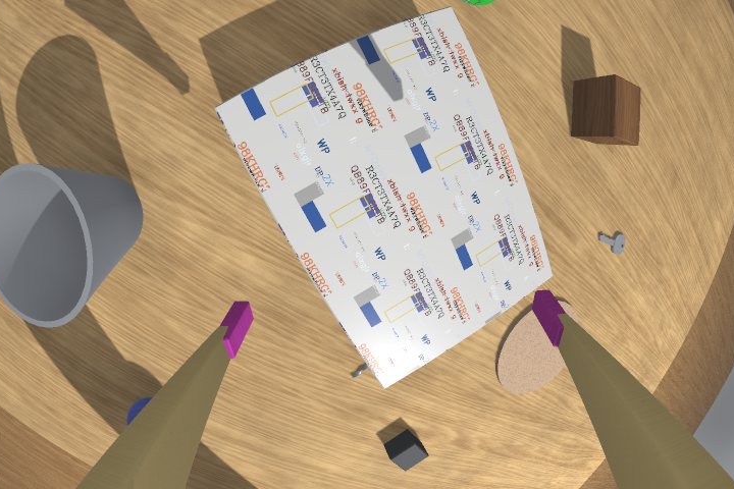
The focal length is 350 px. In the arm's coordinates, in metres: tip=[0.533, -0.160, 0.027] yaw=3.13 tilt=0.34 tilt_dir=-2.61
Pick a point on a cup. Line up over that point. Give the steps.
Cup: pixel (52, 237)
Spot straight below the gripper: (354, 258)
Error right in the image ≈ -0.177 m
Error up in the image ≈ 0.028 m
Image right, in the arm's axes = (cos(yaw), sin(yaw)) = (cos(3.13), sin(3.13)) = (-1.000, 0.012)
Image up, in the arm's axes = (-sin(yaw), cos(yaw)) = (-0.012, -1.000)
Move = error right * image right + error up * image up = -0.177 * (-1.000, 0.012) + 0.028 * (-0.012, -1.000) = (0.177, -0.030) m
New position = tip + move = (0.533, -0.160) + (0.177, -0.030) = (0.710, -0.190) m
Distance to move = sqrt(0.177^2 + (-0.030)^2) = 0.180 m
Lined up already (within 0.02 m)? 0.180 >= 0.02, so no
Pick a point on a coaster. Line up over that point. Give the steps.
Coaster: pixel (528, 355)
Spot straight below the gripper: (354, 258)
Error right in the image ≈ 0.164 m
Error up in the image ≈ -0.129 m
Image right, in the arm's axes = (cos(yaw), sin(yaw)) = (cos(3.13), sin(3.13)) = (-1.000, 0.012)
Image up, in the arm's axes = (-sin(yaw), cos(yaw)) = (-0.012, -1.000)
Move = error right * image right + error up * image up = 0.164 * (-1.000, 0.012) + (-0.129) * (-0.012, -1.000) = (-0.162, 0.131) m
New position = tip + move = (0.533, -0.160) + (-0.162, 0.131) = (0.371, -0.029) m
Distance to move = sqrt((-0.162)^2 + 0.131^2) = 0.208 m
Lined up already (within 0.02 m)? 0.208 >= 0.02, so no
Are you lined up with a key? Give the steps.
Key: pixel (614, 242)
Spot straight below the gripper: (354, 258)
Error right in the image ≈ 0.267 m
Error up in the image ≈ -0.034 m (measured parallel to the ground, though from here the point appears above the landing spot)
Image right, in the arm's axes = (cos(yaw), sin(yaw)) = (cos(3.13), sin(3.13)) = (-1.000, 0.012)
Image up, in the arm's axes = (-sin(yaw), cos(yaw)) = (-0.012, -1.000)
Move = error right * image right + error up * image up = 0.267 * (-1.000, 0.012) + (-0.034) * (-0.012, -1.000) = (-0.267, 0.037) m
New position = tip + move = (0.533, -0.160) + (-0.267, 0.037) = (0.266, -0.123) m
Distance to move = sqrt((-0.267)^2 + 0.037^2) = 0.270 m
Lined up (within 0.02 m)? 0.270 >= 0.02, so no
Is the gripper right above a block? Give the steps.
Block: pixel (406, 450)
Spot straight below the gripper: (354, 258)
Error right in the image ≈ 0.036 m
Error up in the image ≈ -0.185 m
Image right, in the arm's axes = (cos(yaw), sin(yaw)) = (cos(3.13), sin(3.13)) = (-1.000, 0.012)
Image up, in the arm's axes = (-sin(yaw), cos(yaw)) = (-0.012, -1.000)
Move = error right * image right + error up * image up = 0.036 * (-1.000, 0.012) + (-0.185) * (-0.012, -1.000) = (-0.034, 0.185) m
New position = tip + move = (0.533, -0.160) + (-0.034, 0.185) = (0.499, 0.025) m
Distance to move = sqrt((-0.034)^2 + 0.185^2) = 0.188 m
Lined up (within 0.02 m)? 0.188 >= 0.02, so no
